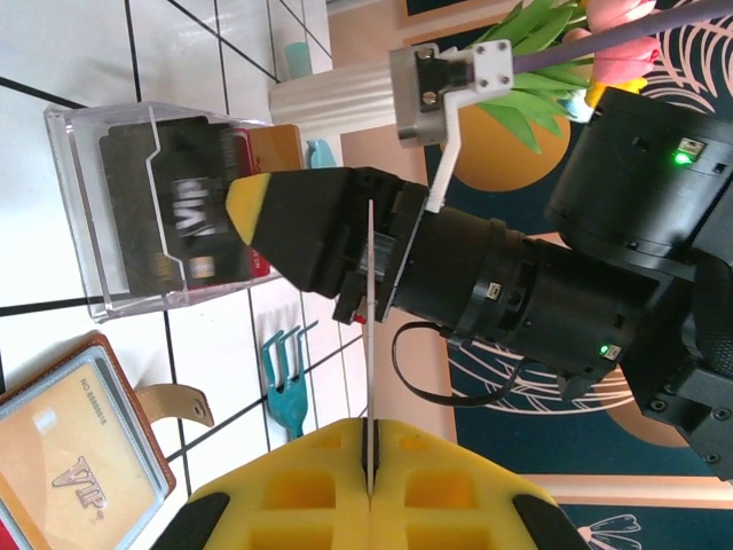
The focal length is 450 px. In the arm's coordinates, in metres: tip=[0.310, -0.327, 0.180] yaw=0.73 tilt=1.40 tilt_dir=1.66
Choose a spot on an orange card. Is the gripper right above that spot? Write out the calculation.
Orange card: pixel (68, 470)
Where the gripper would land: left of the picture
Error right in the picture ≈ 0.069 m
Error up in the picture ≈ 0.000 m
Picture right, in the arm's axes = (cos(yaw), sin(yaw)) = (cos(0.73), sin(0.73)) = (0.745, 0.667)
Picture up, in the arm's axes = (-sin(yaw), cos(yaw)) = (-0.667, 0.745)
Move = error right * picture right + error up * picture up = 0.069 * (0.745, 0.667) + 0.000 * (-0.667, 0.745) = (0.051, 0.046) m
New position = tip + move = (0.310, -0.327) + (0.051, 0.046) = (0.361, -0.281) m
Length of the move = sqrt(0.051^2 + 0.046^2) = 0.069 m
Lined up (within 0.02 m)? 0.069 >= 0.02, so no
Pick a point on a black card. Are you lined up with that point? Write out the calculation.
Black card: pixel (160, 195)
Where the gripper would land: left of the picture
Error right in the picture ≈ 0.061 m
Error up in the picture ≈ 0.133 m
Picture right, in the arm's axes = (cos(yaw), sin(yaw)) = (cos(0.73), sin(0.73)) = (0.745, 0.667)
Picture up, in the arm's axes = (-sin(yaw), cos(yaw)) = (-0.667, 0.745)
Move = error right * picture right + error up * picture up = 0.061 * (0.745, 0.667) + 0.133 * (-0.667, 0.745) = (-0.043, 0.140) m
New position = tip + move = (0.310, -0.327) + (-0.043, 0.140) = (0.267, -0.187) m
Length of the move = sqrt((-0.043)^2 + 0.140^2) = 0.146 m
Lined up (within 0.02 m)? 0.146 >= 0.02, so no
